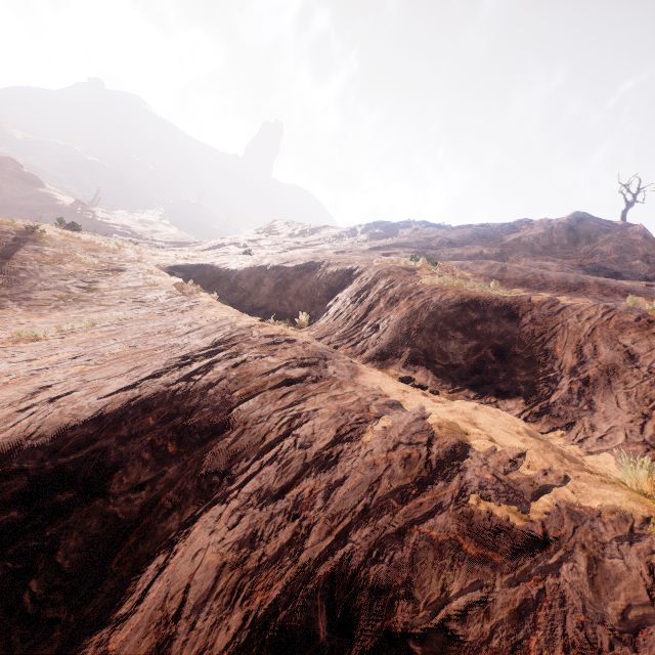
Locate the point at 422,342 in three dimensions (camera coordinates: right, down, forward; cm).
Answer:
(229, 36, 791)

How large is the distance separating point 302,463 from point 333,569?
3.01 ft

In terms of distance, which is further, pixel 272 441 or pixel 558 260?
pixel 558 260

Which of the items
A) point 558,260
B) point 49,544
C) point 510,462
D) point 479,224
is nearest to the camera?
point 510,462

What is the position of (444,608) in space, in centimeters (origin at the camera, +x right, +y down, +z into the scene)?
(71, 169, 197)

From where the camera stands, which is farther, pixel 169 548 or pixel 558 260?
pixel 558 260

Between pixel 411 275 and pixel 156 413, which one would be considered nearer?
pixel 156 413

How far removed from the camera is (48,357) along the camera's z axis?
6070 millimetres

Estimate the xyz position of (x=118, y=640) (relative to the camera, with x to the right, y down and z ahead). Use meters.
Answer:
(-1.54, 2.29, 2.40)

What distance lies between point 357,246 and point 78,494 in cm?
2598

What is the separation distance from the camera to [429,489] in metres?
2.54

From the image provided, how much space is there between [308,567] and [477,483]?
1.40m

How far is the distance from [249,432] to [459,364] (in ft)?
17.7

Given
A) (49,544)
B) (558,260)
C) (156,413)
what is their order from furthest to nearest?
(558,260) > (156,413) > (49,544)

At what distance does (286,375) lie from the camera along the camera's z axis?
4.35 metres

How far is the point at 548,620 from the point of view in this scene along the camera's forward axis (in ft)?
6.10

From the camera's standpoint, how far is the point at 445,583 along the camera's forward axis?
2066 mm

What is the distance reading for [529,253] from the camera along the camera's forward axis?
2312 centimetres

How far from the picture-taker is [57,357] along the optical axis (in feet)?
19.9

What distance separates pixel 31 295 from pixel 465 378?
1293 cm

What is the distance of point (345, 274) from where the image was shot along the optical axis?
43.5ft

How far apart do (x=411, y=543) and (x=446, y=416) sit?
1481mm

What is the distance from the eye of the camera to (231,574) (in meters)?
2.48
